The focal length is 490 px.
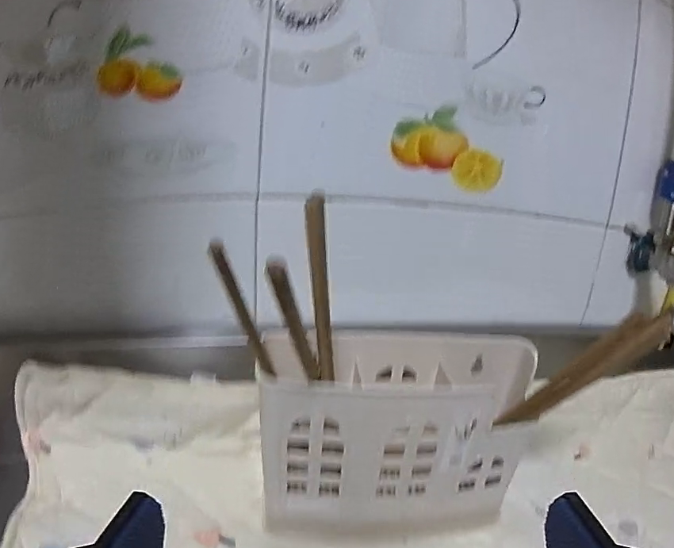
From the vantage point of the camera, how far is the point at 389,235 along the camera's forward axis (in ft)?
1.325

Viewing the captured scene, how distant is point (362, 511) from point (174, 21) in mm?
384

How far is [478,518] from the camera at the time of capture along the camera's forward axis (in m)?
0.340

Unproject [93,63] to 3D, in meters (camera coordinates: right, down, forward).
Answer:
(-0.181, -0.165, 0.312)

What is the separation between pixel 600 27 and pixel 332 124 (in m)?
0.268

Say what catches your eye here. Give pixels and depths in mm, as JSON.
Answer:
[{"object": "white slotted utensil holder", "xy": [389, 451], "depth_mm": 298}, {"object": "patterned cloth", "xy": [159, 451], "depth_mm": 372}]

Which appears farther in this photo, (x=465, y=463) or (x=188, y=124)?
(x=188, y=124)

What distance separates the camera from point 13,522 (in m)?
0.274

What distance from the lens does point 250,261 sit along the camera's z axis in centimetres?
39.1

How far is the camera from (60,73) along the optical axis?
1.012ft

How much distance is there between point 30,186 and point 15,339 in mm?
132

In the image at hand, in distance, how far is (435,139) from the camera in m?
0.381

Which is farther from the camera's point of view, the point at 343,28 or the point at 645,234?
the point at 645,234

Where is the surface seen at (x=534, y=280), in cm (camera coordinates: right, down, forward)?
(18.8, 0.1, 44.2)

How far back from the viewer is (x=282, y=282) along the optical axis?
0.190 m

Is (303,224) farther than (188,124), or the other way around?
(303,224)

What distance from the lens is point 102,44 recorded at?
0.308m

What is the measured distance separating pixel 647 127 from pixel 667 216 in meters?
0.092
